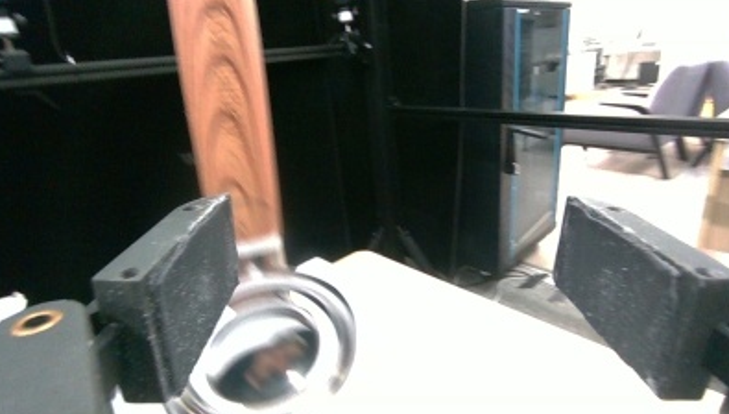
Input: Nearer to camera: the surface at column 576, row 176, or the surface at column 519, row 276? Use a full sentence.
Output: Between the surface at column 576, row 176 and the surface at column 519, row 276, the one more in the foreground is the surface at column 519, row 276.
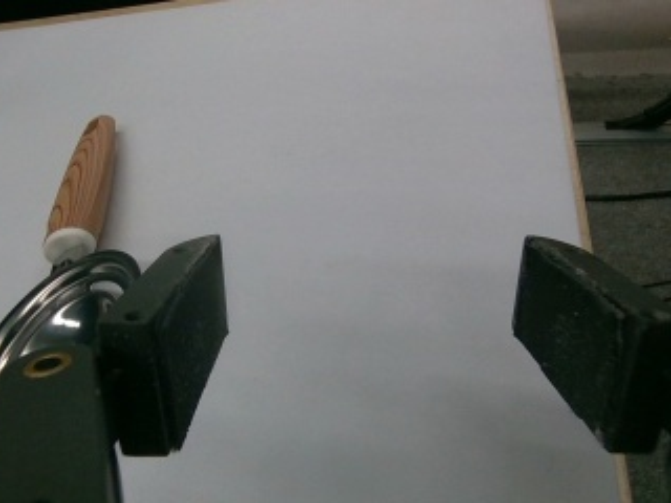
Input: Nearer to camera: the surface at column 424, row 166, or the surface at column 271, row 330? Use a full sentence.
Output: Between the surface at column 424, row 166 and the surface at column 271, row 330, the one more in the foreground is the surface at column 271, row 330.
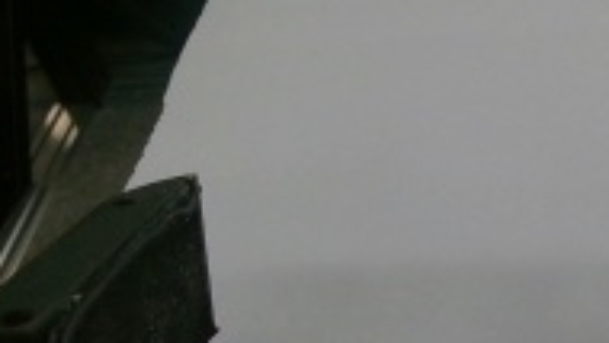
Input: Nearer to camera: the surface at column 357, row 56, or the surface at column 543, row 190? Use a full sentence.
Output: Between the surface at column 357, row 56 and the surface at column 543, row 190, the one more in the foreground is the surface at column 543, row 190.
